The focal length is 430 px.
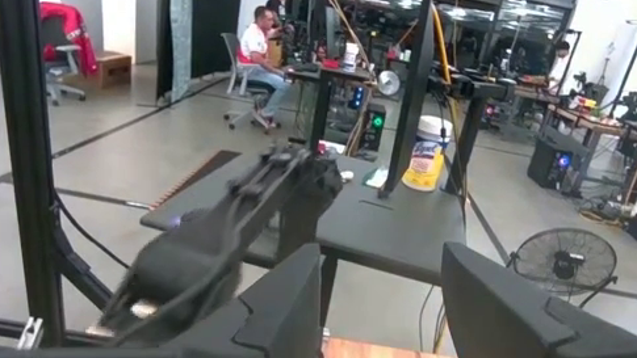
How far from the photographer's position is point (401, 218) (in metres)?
1.101

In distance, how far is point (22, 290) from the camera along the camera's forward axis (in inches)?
79.72

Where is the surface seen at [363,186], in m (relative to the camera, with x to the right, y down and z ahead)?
(0.134, 0.024, 1.261)

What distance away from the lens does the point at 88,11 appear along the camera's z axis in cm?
526.5

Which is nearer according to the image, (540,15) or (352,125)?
(352,125)

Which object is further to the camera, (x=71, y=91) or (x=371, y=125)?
(x=71, y=91)

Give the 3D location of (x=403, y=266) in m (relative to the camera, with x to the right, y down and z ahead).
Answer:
(0.185, 0.190, 0.906)

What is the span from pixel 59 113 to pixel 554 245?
4.589 m

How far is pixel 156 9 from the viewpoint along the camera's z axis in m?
5.585

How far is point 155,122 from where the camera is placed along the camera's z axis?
15.454ft

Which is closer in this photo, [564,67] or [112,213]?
[112,213]

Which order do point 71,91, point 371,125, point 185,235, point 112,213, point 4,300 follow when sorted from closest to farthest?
point 185,235, point 4,300, point 112,213, point 371,125, point 71,91

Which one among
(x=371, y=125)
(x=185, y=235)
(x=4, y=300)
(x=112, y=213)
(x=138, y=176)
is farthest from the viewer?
(x=371, y=125)

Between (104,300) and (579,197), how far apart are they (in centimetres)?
524.5

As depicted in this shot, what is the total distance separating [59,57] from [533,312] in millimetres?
5396

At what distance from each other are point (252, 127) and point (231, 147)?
0.779 metres

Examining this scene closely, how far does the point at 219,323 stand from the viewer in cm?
6.5

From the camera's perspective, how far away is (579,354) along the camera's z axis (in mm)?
53

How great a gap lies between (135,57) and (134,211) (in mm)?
3513

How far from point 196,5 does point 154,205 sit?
3380mm

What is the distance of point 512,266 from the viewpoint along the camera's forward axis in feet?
8.454

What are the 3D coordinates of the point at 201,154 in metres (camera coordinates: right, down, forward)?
(-1.089, -0.232, 4.062)

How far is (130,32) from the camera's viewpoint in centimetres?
558.0
